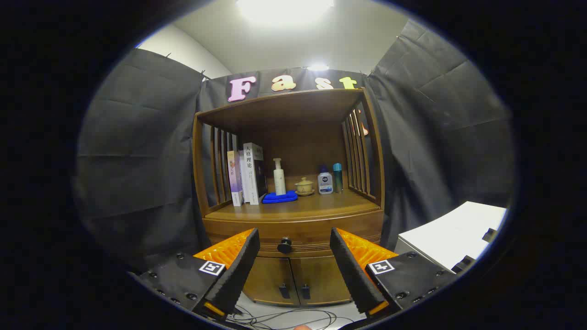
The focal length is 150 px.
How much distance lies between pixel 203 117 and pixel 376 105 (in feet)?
4.881

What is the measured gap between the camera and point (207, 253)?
3.20 inches

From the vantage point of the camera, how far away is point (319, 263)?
37.2 cm

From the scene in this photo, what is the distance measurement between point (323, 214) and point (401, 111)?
122.5 cm

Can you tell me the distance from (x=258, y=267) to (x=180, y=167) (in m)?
0.920

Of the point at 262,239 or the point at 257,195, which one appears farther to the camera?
the point at 257,195

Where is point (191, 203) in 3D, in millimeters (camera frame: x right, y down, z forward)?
(-751, 261, 852)

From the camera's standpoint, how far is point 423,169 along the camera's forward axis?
77.0 cm

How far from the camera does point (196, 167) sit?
404 millimetres

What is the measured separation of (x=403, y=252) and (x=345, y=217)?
0.268 m

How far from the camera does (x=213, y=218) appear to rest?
0.402 meters

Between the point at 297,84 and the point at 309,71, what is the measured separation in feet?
0.867

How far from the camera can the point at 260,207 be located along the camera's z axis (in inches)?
20.36

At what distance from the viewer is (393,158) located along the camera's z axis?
1.037 m

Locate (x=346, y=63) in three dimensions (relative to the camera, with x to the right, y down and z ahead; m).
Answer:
(0.746, -1.865, 1.581)

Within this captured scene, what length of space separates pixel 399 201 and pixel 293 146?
3.135ft

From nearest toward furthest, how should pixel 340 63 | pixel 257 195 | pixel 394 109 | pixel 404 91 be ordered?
pixel 257 195
pixel 404 91
pixel 394 109
pixel 340 63

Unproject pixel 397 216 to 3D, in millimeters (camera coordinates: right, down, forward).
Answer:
(802, 409, 946)

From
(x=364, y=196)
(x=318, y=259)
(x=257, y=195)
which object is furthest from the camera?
(x=257, y=195)

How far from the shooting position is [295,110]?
512mm

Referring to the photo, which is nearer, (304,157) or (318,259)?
(318,259)

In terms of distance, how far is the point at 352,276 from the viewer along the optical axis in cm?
6.9

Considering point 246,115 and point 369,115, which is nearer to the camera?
point 369,115
